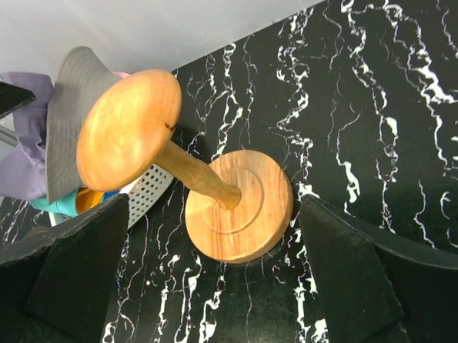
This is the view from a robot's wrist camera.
In this wrist-cam shot, is the basket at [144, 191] on the left or the right side of the fingers? -> left
By how much should the gripper move forward to bring its tips level with the round wooden stand at [239, 204], in m? -> 0.125
How far forward until the jaws are level with the basket, in m? -> 0.178
Please say if the round wooden stand at [239, 204] is on the left or right of the tool. -> right
